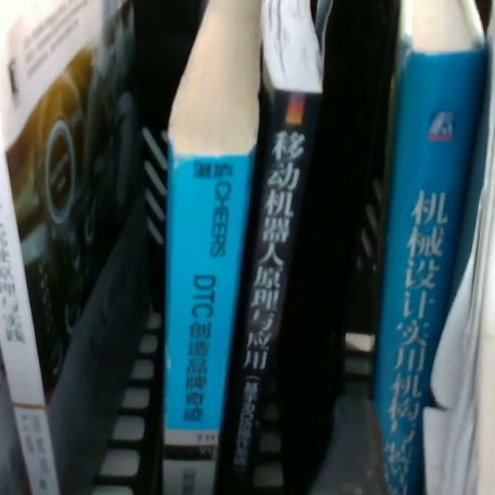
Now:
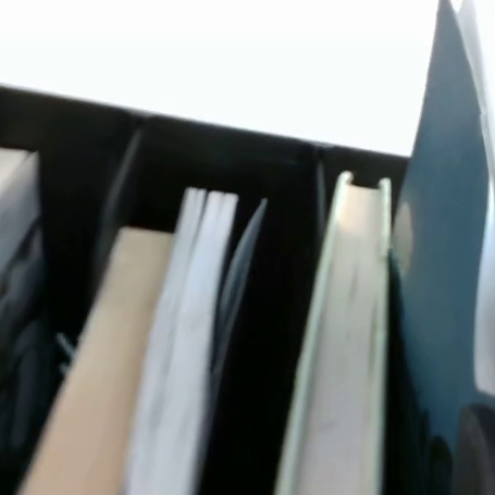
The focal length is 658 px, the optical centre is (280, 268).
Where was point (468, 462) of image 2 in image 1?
on the gripper
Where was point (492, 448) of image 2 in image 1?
on the gripper
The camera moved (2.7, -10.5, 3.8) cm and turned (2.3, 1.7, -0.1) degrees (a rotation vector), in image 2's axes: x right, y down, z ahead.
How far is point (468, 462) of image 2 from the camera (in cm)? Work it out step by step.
Match in image 1: it moves with the camera, so can't triangulate
Estimated depth ≈ 10.6 cm
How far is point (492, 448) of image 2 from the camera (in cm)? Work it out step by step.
Match in image 1: it moves with the camera, so can't triangulate
Estimated depth ≈ 9.4 cm
